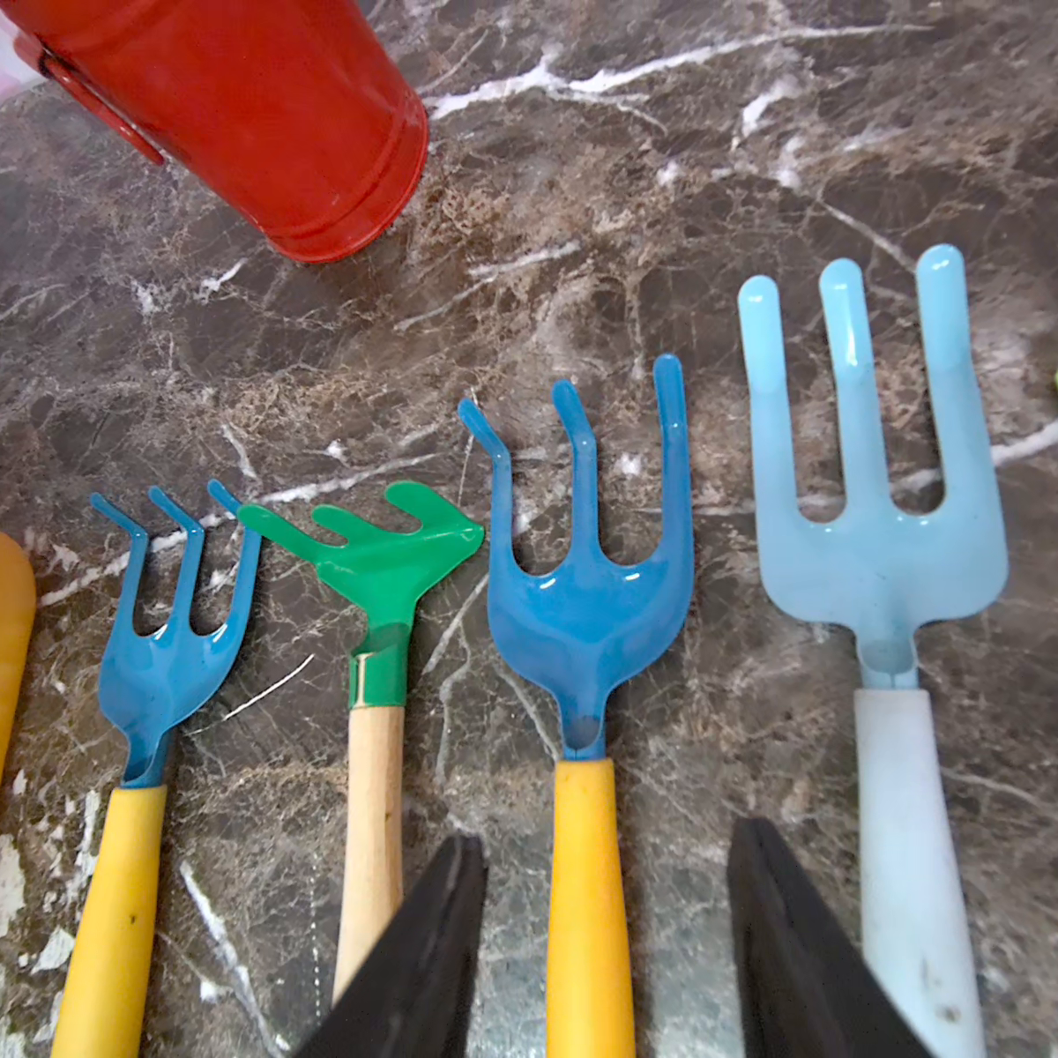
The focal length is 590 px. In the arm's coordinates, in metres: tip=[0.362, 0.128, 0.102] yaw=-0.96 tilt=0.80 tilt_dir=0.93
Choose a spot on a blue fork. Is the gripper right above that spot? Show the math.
Blue fork: at (164, 670)
Where the gripper would land: (699, 801)
Offset right in the image: about -0.210 m
Offset up in the image: about 0.038 m
Image right, in the arm's axes = (cos(yaw), sin(yaw)) = (cos(-0.96), sin(-0.96)) = (0.574, -0.819)
Image up, in the arm's axes = (-sin(yaw), cos(yaw)) = (0.819, 0.574)
Move = offset right * image right + offset up * image up = -0.210 * (0.574, -0.819) + 0.038 * (0.819, 0.574) = (-0.089, 0.194) m
Target = tip + move = (0.362, 0.128) + (-0.089, 0.194) = (0.273, 0.322) m
Length of the move = sqrt((-0.089)^2 + 0.194^2) = 0.213 m
Lined up (within 0.02 m)? 0.213 >= 0.02, so no
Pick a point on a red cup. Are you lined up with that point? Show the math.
Red cup: at (264, 90)
Where the gripper would land: (699, 801)
Offset right in the image: about -0.127 m
Offset up in the image: about 0.214 m
Image right, in the arm's axes = (cos(yaw), sin(yaw)) = (cos(-0.96), sin(-0.96)) = (0.574, -0.819)
Image up, in the arm's axes = (-sin(yaw), cos(yaw)) = (0.819, 0.574)
Move = offset right * image right + offset up * image up = -0.127 * (0.574, -0.819) + 0.214 * (0.819, 0.574) = (0.102, 0.227) m
Target = tip + move = (0.362, 0.128) + (0.102, 0.227) = (0.464, 0.355) m
Length of the move = sqrt(0.102^2 + 0.227^2) = 0.249 m
Lined up (within 0.02 m)? 0.249 >= 0.02, so no
